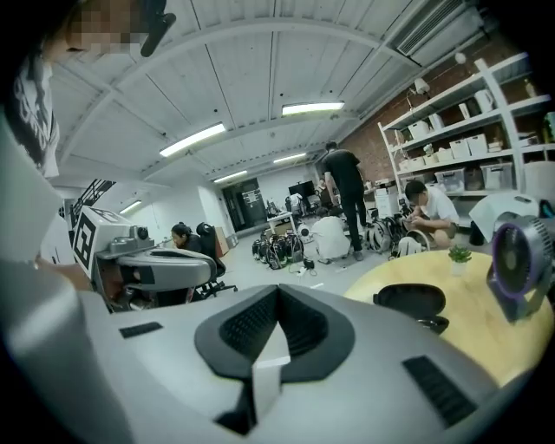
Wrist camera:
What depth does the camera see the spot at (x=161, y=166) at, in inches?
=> 86.7 in
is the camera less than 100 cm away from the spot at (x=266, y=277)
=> no
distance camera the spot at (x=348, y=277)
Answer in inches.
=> 52.3 in
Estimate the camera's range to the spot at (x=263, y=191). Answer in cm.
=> 488.1 cm
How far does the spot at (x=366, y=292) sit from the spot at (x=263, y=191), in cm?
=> 481.2 cm
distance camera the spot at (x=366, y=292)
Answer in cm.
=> 30.6 cm
